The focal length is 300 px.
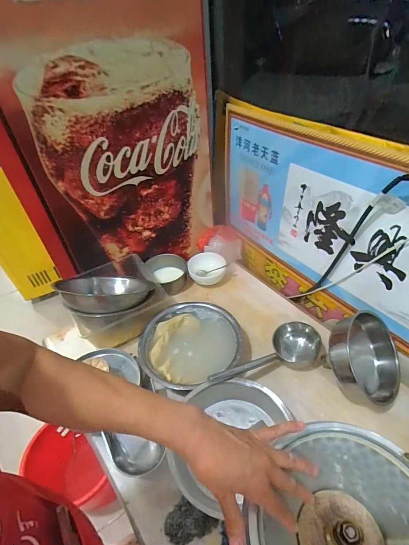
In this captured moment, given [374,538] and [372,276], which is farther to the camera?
[372,276]

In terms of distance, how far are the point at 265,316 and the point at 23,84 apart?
0.97 m

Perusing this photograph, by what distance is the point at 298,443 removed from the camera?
377mm

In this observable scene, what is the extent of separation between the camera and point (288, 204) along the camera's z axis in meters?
1.02

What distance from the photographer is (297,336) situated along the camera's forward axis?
0.96 m

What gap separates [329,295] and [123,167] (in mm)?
809

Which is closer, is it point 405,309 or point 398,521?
point 398,521

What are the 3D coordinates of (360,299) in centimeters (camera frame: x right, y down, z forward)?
(49.3, 8.8, 92.1)

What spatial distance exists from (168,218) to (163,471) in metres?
0.85

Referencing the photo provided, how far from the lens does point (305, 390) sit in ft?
2.98

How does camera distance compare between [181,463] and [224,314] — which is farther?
[224,314]

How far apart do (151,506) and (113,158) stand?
3.142 ft

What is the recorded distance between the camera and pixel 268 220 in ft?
3.72

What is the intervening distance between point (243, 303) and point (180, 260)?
323mm

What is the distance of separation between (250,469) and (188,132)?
1032 mm

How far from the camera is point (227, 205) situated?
1.36 m

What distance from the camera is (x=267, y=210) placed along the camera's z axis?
111.4 centimetres

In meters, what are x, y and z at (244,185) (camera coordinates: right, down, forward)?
(0.158, -0.340, 1.204)

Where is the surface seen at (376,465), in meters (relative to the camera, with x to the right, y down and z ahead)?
(0.226, 0.254, 0.365)

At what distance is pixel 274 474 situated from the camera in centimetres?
31.8

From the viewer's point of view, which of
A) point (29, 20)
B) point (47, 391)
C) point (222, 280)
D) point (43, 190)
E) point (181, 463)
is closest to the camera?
point (47, 391)

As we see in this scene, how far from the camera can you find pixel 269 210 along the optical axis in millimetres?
1107

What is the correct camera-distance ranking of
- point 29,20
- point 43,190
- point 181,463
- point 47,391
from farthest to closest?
1. point 43,190
2. point 29,20
3. point 181,463
4. point 47,391
